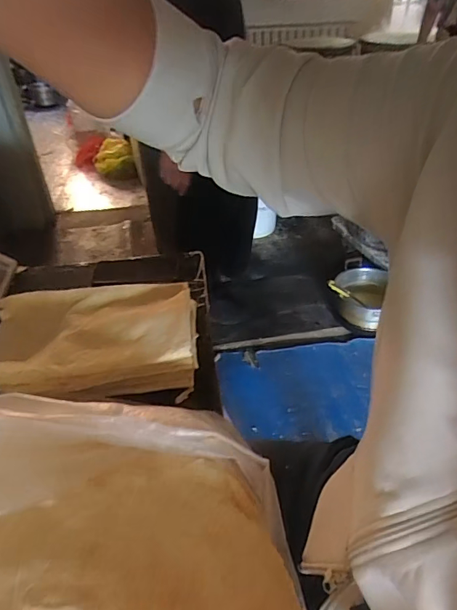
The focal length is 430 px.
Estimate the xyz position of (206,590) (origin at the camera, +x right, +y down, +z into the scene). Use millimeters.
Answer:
(-19, 247, 368)

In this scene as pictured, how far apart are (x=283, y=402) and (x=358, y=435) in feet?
0.927

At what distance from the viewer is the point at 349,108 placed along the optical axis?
0.272m

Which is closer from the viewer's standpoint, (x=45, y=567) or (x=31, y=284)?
(x=45, y=567)

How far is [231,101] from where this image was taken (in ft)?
0.964

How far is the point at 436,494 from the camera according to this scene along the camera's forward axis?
257 mm

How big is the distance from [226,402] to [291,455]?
3.214 feet

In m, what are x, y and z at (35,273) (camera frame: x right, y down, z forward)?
(-0.386, -0.063, 0.870)

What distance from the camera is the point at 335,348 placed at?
5.815 feet

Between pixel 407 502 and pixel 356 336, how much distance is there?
5.214 feet

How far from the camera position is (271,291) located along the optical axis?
2.089 m

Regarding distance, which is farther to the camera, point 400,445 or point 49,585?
point 49,585

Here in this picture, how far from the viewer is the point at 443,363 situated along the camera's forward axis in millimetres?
247

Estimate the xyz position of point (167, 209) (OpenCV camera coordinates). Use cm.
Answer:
(-27.4, -43.1, 197.5)

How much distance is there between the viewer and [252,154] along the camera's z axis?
0.314 m

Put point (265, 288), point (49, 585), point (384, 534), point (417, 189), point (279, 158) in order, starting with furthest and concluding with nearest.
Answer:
point (265, 288)
point (49, 585)
point (279, 158)
point (384, 534)
point (417, 189)

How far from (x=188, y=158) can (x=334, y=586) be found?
40.3 cm

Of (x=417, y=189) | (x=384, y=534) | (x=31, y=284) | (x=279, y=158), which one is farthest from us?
(x=31, y=284)

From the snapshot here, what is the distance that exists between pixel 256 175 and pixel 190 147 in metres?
0.058

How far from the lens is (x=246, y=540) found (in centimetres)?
40.7

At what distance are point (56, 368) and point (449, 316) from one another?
0.488 metres

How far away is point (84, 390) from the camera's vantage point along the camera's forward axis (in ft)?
1.904

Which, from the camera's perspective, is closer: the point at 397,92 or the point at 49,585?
the point at 397,92
